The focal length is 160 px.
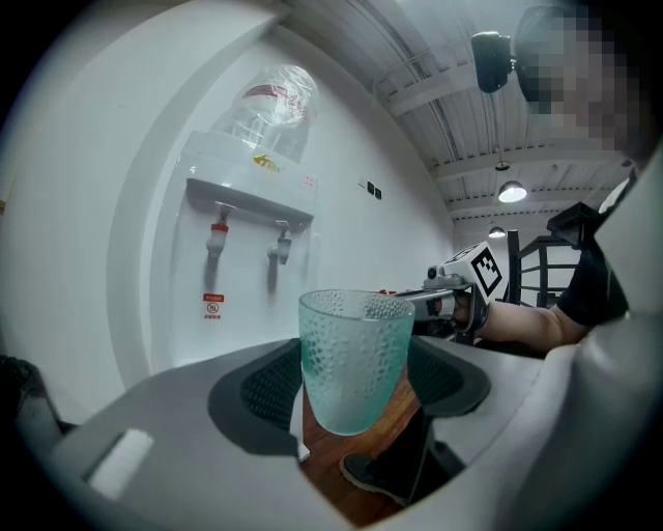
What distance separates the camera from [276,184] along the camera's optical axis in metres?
0.265

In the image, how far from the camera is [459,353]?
6.8 centimetres

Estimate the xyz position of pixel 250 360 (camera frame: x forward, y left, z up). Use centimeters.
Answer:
(7.1, 4.7, -5.2)

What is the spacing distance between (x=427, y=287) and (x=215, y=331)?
1.188ft

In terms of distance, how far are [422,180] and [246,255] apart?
2854 millimetres

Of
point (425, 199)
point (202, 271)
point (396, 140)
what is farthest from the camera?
point (425, 199)

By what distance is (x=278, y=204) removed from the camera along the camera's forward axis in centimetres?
27.4

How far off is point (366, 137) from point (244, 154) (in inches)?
58.19

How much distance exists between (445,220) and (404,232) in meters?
2.888

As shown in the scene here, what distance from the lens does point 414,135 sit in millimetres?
1947

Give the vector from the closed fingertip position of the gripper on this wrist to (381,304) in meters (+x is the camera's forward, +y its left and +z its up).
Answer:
(0.014, -0.030, 0.020)

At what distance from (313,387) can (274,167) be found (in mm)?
336

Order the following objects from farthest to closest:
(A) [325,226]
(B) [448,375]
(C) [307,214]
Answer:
(A) [325,226], (C) [307,214], (B) [448,375]

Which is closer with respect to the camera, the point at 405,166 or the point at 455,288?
the point at 455,288

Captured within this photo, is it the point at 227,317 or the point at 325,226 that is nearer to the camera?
the point at 227,317

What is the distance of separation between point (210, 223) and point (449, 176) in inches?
147.25

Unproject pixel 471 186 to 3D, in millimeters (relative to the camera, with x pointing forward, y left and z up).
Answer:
(2869, -3349, 1923)

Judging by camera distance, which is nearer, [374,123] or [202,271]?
[202,271]

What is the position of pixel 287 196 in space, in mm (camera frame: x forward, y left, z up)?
(283, 94, 132)

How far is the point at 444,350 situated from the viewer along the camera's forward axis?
7.5 cm

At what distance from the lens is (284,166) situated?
0.274 metres

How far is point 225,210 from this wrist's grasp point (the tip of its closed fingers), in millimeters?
223

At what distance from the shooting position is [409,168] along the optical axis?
6.146ft

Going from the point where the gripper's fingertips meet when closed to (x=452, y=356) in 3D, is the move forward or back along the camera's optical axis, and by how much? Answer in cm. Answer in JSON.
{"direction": "back", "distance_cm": 4.2}

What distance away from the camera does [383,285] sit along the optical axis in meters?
1.362

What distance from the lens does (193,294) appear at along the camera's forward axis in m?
0.197

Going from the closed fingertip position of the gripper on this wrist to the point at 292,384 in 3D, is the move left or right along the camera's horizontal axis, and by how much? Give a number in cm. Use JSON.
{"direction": "left", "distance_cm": 3.8}
